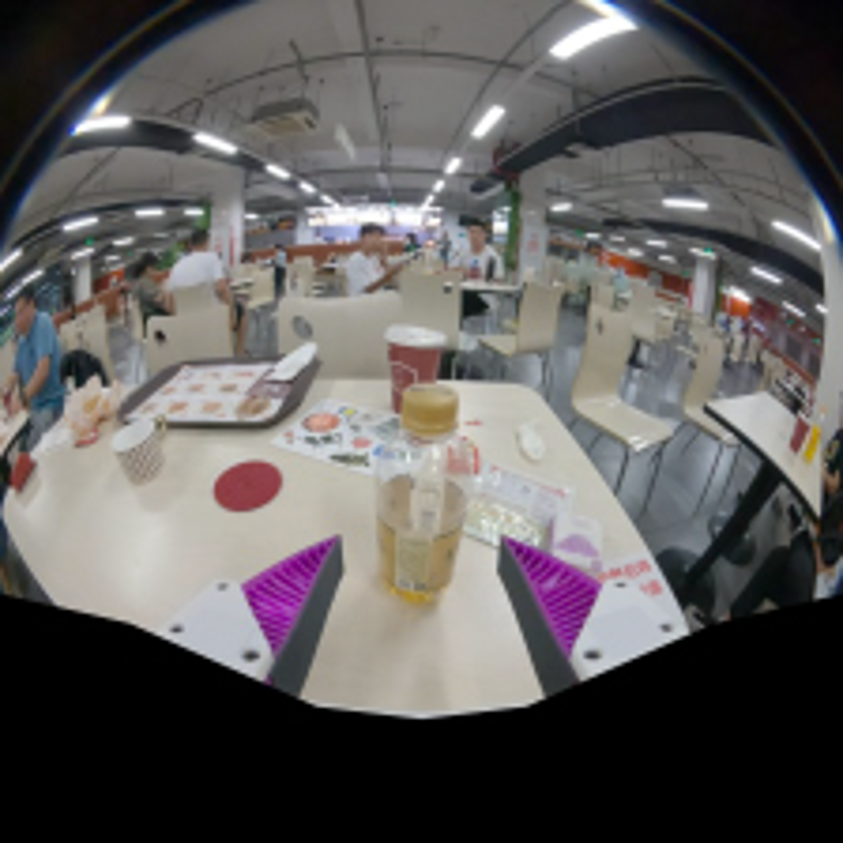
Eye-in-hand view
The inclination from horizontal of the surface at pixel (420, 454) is 35°.
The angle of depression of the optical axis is 31°.
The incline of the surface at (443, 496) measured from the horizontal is 88°.
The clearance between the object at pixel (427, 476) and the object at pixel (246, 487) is 0.17 metres.
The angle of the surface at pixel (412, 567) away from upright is 1°.
